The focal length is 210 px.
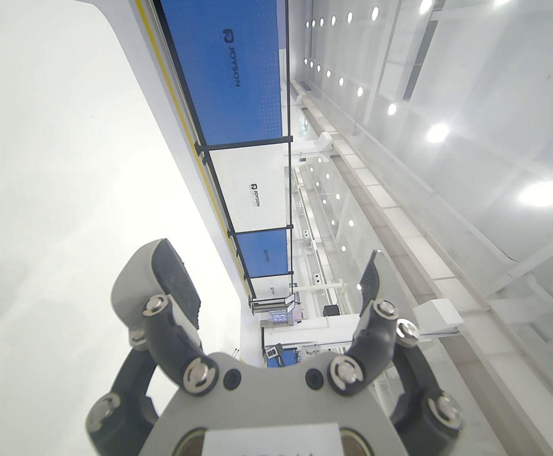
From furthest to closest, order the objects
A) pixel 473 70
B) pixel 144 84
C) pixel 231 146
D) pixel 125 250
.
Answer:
1. pixel 473 70
2. pixel 231 146
3. pixel 144 84
4. pixel 125 250

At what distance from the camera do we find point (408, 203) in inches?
162.59

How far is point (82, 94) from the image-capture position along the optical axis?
22.7 centimetres

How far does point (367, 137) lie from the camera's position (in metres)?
5.056

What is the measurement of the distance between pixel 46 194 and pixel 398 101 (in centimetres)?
556.0

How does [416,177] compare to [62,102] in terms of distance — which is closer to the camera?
[62,102]

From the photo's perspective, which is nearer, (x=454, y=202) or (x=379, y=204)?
(x=454, y=202)

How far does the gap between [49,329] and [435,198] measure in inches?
186.89

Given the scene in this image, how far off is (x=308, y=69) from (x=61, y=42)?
32.103 feet

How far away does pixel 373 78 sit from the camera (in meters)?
4.518

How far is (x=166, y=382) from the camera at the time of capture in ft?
1.127

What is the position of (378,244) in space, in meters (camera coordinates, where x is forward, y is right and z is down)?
(4.615, 2.512, 0.075)

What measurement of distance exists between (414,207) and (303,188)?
12.585 ft

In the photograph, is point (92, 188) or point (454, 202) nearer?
point (92, 188)

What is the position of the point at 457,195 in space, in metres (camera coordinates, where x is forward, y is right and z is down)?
(3.165, 3.056, -0.750)

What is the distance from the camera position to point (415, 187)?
392.3 cm

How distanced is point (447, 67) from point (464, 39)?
381mm

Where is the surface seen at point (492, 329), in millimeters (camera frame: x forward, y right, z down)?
(2676, 3167, 1263)

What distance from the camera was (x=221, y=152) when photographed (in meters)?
2.231

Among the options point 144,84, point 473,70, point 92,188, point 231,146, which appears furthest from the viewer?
point 473,70

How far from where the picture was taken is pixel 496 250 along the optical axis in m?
2.734

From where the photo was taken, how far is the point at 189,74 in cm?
180.4

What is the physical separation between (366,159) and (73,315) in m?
6.099
